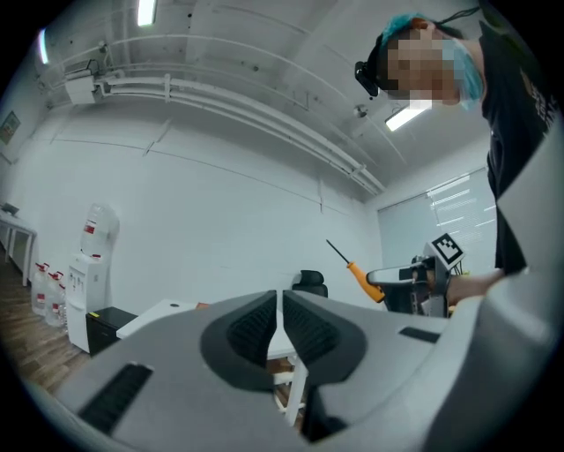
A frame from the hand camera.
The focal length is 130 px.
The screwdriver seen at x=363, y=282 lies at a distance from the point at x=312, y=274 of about 138.9 centimeters.
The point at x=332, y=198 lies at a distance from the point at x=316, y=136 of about 113.4 centimeters.
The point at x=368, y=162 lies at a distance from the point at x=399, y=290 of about 359.2 centimeters.
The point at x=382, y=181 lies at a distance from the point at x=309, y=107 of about 222.1 centimeters.
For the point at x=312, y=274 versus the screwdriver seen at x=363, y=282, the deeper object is the point at x=312, y=274.
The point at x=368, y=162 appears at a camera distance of 274.0 centimeters.
